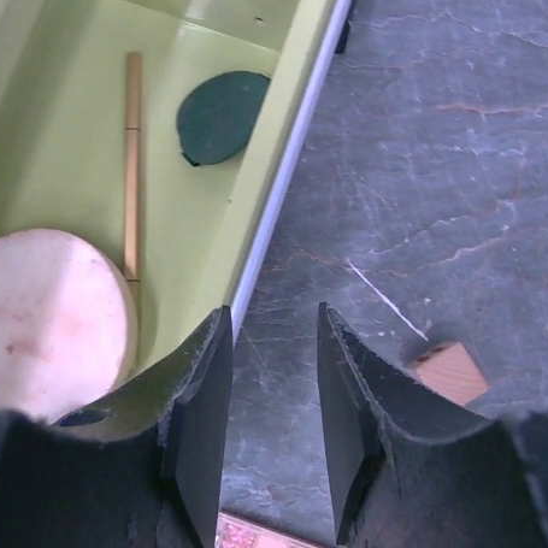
Relative to the end effector, the dark green disc falls on the left.
Depth-wise, along the approach, the dark green disc lies in front of the fingers by 12.9 cm.
